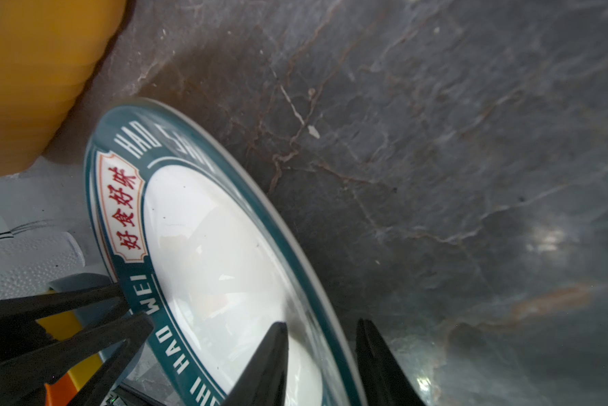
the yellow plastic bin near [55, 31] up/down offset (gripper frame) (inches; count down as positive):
-4
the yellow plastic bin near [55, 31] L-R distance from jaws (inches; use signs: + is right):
-4
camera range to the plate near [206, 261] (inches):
5
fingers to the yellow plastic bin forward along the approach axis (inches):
2
